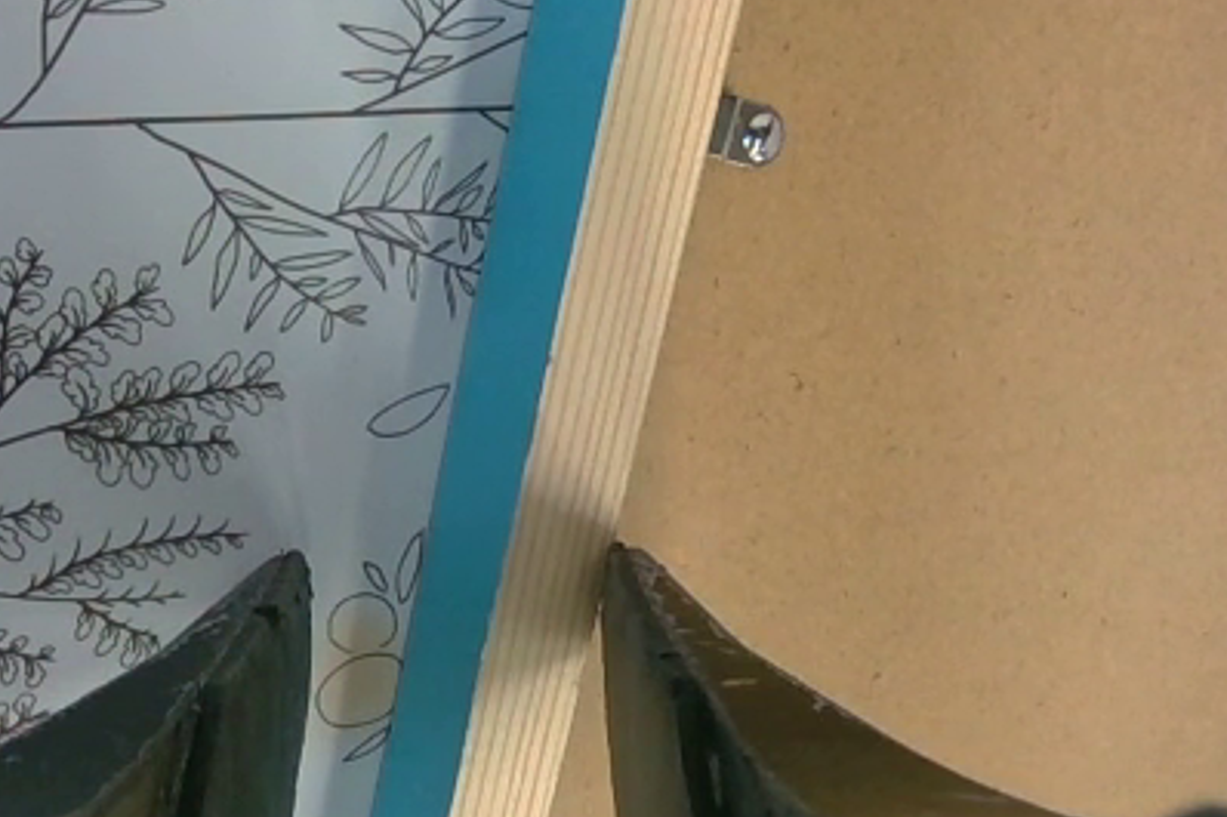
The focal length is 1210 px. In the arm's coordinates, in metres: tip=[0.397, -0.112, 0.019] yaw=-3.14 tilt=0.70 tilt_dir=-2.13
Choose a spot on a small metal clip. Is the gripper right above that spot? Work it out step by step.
Small metal clip: pixel (744, 140)
Spot straight below the gripper: (449, 588)
Error right in the picture ≈ 0.039 m
Error up in the picture ≈ 0.053 m
Picture right, in the arm's axes = (cos(yaw), sin(yaw)) = (cos(-3.14), sin(-3.14)) = (-1.000, -0.002)
Picture up, in the arm's axes = (-sin(yaw), cos(yaw)) = (0.002, -1.000)
Move = error right * picture right + error up * picture up = 0.039 * (-1.000, -0.002) + 0.053 * (0.002, -1.000) = (-0.039, -0.053) m
Goal = tip + move = (0.397, -0.112) + (-0.039, -0.053) = (0.358, -0.165) m
Length of the move = sqrt((-0.039)^2 + (-0.053)^2) = 0.066 m
Lined up (within 0.02 m)? 0.066 >= 0.02, so no
